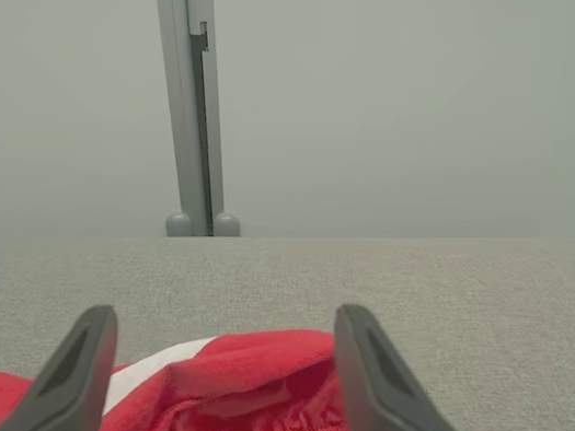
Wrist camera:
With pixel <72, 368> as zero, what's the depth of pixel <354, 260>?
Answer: The camera's distance to pixel <354, 260> is greater than its distance to pixel <72, 368> by 35.3 centimeters.
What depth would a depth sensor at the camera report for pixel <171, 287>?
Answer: Looking through the camera, pixel <171, 287> is about 38.8 centimeters away.
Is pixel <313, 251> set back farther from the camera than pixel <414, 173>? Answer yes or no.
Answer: No
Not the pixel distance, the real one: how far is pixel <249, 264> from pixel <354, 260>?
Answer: The distance from pixel <249, 264> to pixel <354, 260> is 8.3 centimeters.
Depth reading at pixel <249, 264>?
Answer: The distance between the lens and pixel <249, 264> is 42.7 centimeters.
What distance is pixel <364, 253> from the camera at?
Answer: As far as I can tell, pixel <364, 253> is 45.3 centimeters from the camera.
